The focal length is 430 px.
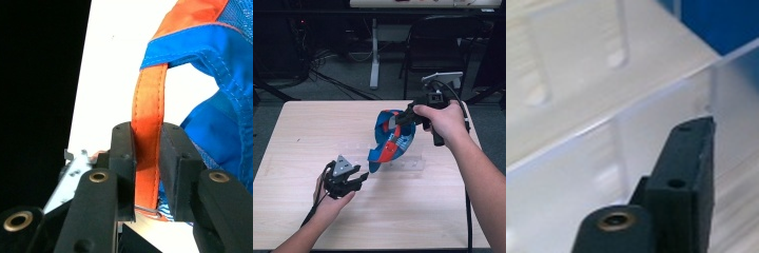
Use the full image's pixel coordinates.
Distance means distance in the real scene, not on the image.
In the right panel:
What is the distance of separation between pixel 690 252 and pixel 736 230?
0.338 ft

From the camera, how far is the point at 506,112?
20.2 centimetres

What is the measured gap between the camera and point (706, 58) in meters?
0.24

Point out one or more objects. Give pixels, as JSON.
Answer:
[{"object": "clear acrylic rack", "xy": [578, 116]}]

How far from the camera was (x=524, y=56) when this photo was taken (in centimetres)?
19.3

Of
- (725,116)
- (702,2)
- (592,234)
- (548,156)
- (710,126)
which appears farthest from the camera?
(702,2)

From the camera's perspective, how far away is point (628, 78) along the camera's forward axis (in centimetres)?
22.5

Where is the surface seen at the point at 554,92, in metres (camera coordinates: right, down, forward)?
(-0.032, -0.014, 0.208)

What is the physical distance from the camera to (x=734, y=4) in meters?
0.18

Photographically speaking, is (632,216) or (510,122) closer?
(632,216)

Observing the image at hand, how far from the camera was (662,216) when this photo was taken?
0.264 feet

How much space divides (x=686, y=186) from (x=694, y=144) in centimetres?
1.9

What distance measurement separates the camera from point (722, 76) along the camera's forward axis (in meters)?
0.15

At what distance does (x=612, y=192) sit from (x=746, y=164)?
73 mm

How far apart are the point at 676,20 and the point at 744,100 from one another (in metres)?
0.07

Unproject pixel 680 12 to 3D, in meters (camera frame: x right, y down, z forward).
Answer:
(0.024, -0.056, 0.221)

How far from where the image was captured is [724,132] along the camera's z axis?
0.17 metres

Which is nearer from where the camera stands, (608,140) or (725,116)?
(608,140)
